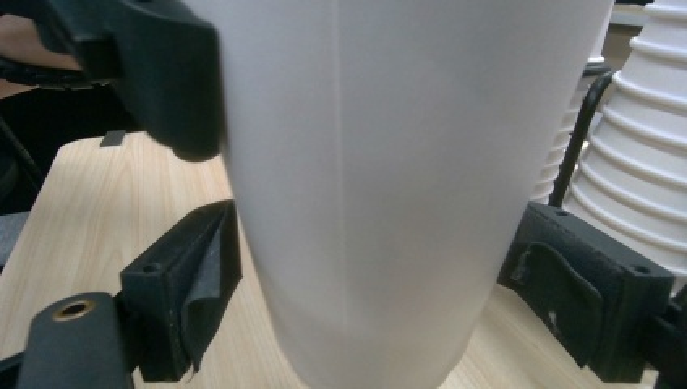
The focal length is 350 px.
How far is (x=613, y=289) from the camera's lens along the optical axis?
0.066 metres

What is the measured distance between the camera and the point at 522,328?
20.0cm

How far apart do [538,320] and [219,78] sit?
0.219 m

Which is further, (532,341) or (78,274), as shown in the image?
(78,274)

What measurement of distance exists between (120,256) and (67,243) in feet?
0.163

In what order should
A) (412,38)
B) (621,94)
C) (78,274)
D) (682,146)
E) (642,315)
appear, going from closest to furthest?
(412,38), (642,315), (682,146), (621,94), (78,274)

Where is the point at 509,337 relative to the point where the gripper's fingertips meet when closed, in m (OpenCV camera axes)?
(0.083, 0.073, 0.082)

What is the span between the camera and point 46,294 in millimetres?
223

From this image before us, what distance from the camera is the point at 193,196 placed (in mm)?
324

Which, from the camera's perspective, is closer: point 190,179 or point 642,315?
point 642,315

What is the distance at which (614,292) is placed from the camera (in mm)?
65

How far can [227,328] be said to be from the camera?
193 millimetres

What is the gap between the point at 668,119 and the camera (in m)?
0.146

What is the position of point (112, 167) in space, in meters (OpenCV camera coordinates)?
(-0.246, -0.029, 0.373)

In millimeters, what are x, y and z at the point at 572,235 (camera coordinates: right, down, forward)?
(50, 9, 77)

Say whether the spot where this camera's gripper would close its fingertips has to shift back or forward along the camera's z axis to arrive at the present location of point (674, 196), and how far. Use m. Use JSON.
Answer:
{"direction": "forward", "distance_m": 0.038}

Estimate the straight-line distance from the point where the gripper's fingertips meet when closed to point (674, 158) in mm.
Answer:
137

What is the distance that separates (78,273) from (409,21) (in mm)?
285

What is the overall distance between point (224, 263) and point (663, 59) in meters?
0.188

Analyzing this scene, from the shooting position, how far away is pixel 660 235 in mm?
158

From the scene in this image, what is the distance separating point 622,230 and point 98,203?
0.383 meters

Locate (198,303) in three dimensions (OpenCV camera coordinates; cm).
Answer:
(-2.9, 2.2, 7.0)

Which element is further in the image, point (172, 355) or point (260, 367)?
point (260, 367)

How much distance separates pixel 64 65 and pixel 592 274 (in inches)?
9.36

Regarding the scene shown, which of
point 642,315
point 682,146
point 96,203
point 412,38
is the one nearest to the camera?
point 412,38

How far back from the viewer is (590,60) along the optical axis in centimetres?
19.9

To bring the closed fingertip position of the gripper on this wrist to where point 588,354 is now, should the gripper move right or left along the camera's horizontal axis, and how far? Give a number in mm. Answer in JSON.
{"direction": "right", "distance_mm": 41}
